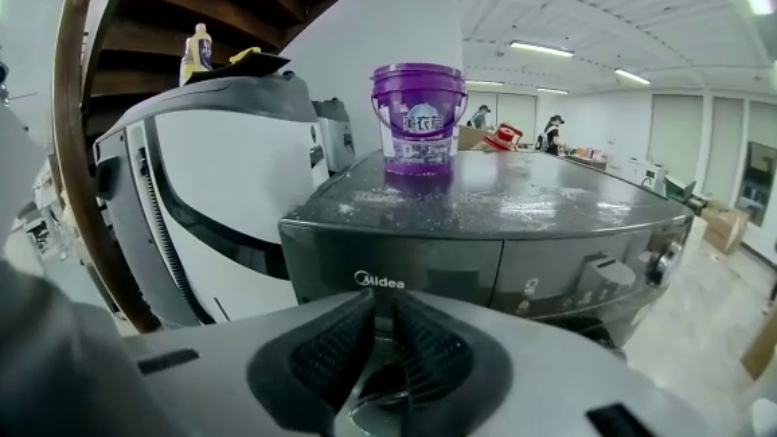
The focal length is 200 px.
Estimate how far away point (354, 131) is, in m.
1.520
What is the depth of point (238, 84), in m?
0.329
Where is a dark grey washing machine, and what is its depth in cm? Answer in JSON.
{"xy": [547, 238], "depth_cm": 13.9}
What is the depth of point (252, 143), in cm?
34.9
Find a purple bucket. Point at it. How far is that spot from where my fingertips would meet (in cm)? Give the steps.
Where the fingertips would meet: pixel (372, 292), depth ≈ 10.7 cm
Purple bucket: pixel (418, 100), depth ≈ 28.8 cm
Forward = object depth - fingertip depth = 28.8 - 10.7 = 18.1 cm
Right of the fingertips ≈ 5.7 cm
Down from the fingertips ≈ -20.0 cm
Straight-line distance = sqrt(forward^2 + right^2 + down^2) = sqrt(18.1^2 + 5.7^2 + (-20.0)^2) = 27.6 cm
